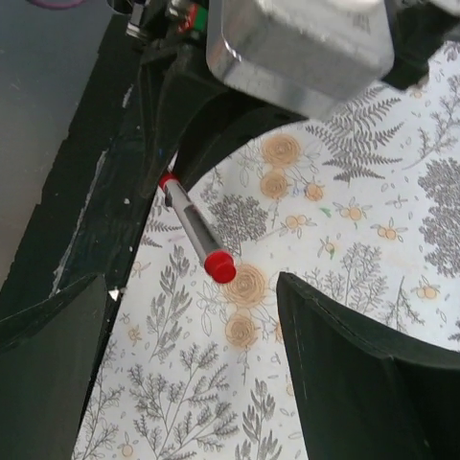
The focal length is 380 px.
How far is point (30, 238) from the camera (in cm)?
38.8
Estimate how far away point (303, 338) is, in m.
0.12
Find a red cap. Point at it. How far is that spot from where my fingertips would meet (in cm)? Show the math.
Where the fingertips would meet: pixel (190, 282), depth ≈ 14.9 cm
Red cap: pixel (219, 267), depth ≈ 12.9 cm
Forward = object depth - fingertip depth = 12.9 - 14.9 = -2.0 cm
Right of the fingertips ≈ 1.0 cm
Down from the fingertips ≈ -0.8 cm
Total distance = √(forward² + right² + down²) = √((-2.0)² + 1.0² + (-0.8)²) = 2.4 cm
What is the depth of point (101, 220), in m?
0.39
